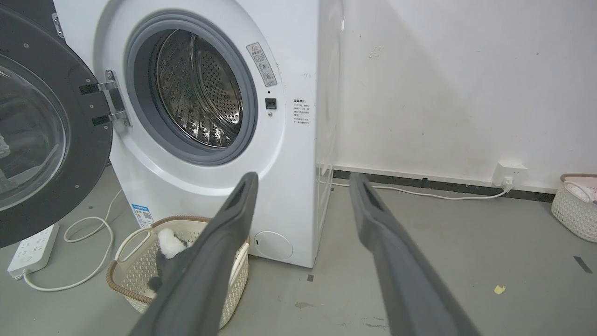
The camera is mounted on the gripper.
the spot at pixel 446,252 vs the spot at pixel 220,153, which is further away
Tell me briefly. I think the spot at pixel 446,252.
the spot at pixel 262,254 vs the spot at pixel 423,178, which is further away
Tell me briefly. I think the spot at pixel 423,178.
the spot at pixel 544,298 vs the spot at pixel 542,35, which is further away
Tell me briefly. I think the spot at pixel 542,35.
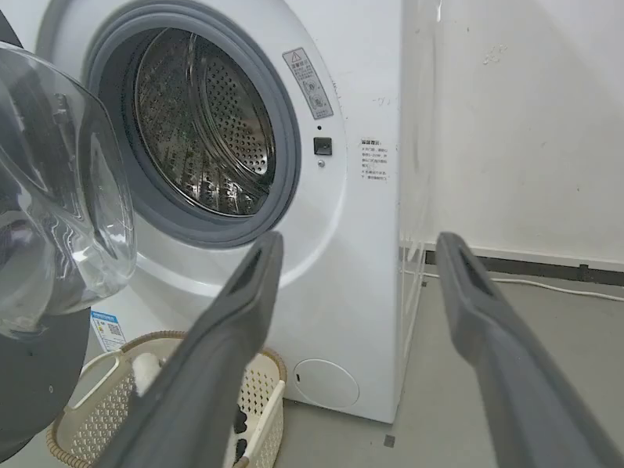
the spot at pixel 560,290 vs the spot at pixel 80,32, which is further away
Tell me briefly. I think the spot at pixel 560,290.
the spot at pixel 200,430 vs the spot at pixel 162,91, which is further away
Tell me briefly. I think the spot at pixel 162,91.
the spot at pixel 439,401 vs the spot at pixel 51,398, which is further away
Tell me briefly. I think the spot at pixel 439,401.
